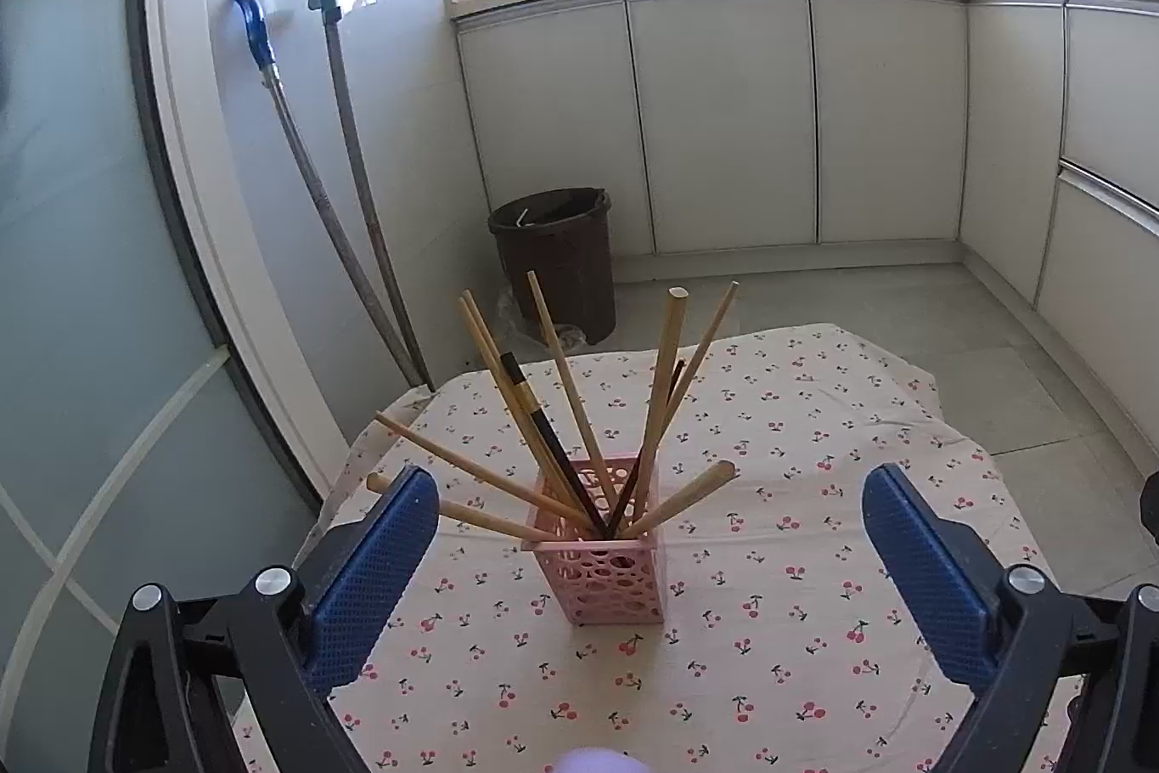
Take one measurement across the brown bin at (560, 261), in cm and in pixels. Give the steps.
Actual span ≈ 23.1 cm
Edges: (502, 270), (612, 264)
Span in the image = √((612 - 502)² + (270 - 264)²) = 110 px
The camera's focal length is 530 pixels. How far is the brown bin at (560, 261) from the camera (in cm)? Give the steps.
Depth = focal length × actual span / span in the image = 530 × 23.1 / 110 = 111.3 cm
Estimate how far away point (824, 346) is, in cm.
56.7
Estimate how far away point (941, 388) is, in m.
0.87
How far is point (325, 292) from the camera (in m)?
0.63
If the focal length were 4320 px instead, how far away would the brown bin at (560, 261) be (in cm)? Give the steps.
Depth = focal length × actual span / span in the image = 4320 × 23.1 / 110 = 907.2 cm
